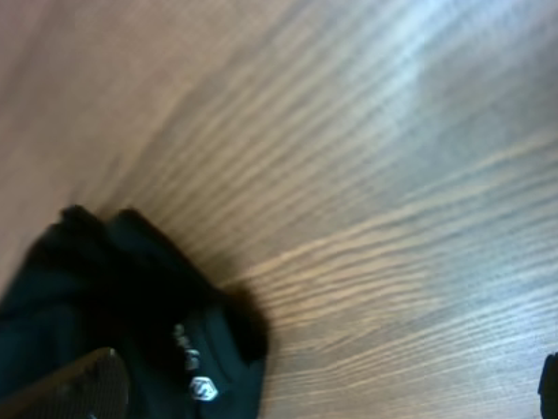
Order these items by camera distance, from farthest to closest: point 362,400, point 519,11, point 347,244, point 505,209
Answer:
point 362,400
point 347,244
point 505,209
point 519,11

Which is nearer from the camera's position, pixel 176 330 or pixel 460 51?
pixel 460 51

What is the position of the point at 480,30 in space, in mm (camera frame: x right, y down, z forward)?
(92, -81, 190)

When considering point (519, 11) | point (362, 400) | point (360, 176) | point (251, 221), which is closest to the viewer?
point (519, 11)

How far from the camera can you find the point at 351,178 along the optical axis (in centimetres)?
25.2

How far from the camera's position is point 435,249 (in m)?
0.245

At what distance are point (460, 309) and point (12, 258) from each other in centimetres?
42.4

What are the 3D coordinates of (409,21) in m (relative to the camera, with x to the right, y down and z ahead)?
(0.062, -0.089, 0.204)

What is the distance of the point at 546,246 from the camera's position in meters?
0.213

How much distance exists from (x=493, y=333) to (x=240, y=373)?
0.554 feet

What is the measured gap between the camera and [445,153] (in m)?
0.220

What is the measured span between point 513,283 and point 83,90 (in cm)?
30.6

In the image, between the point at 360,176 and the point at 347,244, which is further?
the point at 347,244

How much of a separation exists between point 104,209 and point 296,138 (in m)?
0.188

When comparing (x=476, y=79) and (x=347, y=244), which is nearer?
(x=476, y=79)

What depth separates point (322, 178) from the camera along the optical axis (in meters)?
0.261

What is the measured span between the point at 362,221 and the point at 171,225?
0.151m

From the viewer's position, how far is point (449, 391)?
0.281 m

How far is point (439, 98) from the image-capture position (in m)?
0.211

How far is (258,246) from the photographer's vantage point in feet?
1.008

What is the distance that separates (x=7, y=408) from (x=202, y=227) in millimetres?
255

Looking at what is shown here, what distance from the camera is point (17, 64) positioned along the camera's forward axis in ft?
1.134

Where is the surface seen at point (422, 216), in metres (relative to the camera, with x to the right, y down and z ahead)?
(0.081, 0.004, 0.240)
